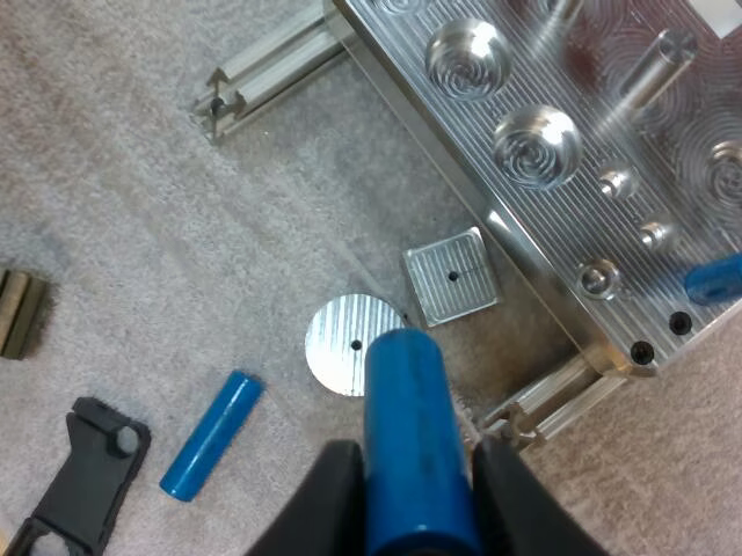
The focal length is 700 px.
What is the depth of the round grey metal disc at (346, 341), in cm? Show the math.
Actual size ≈ 4.9 cm
Edge pixels: (321, 383), (374, 296)
Size in the image = √((374 - 321)² + (383 - 296)²) = 102 px
Distance from the camera = focal length · actual size / size in the image = 700 · 4.9 / 102 = 33.6 cm
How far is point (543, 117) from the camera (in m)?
0.327
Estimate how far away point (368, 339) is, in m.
0.339
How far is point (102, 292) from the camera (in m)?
0.363
